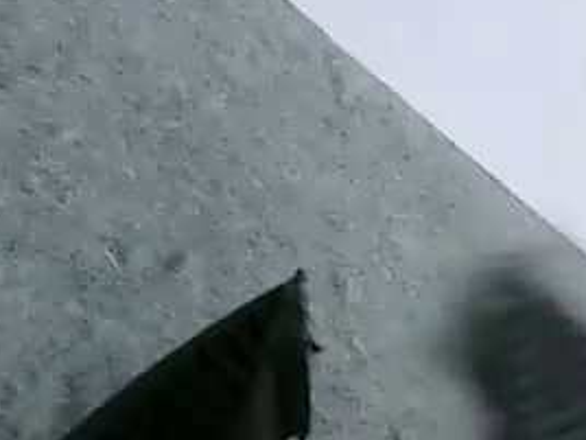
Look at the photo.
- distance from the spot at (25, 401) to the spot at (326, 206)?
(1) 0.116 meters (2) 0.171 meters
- 2
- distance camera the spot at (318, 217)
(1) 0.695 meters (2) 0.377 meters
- 2
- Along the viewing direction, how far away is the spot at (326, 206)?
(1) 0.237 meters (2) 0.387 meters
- 2
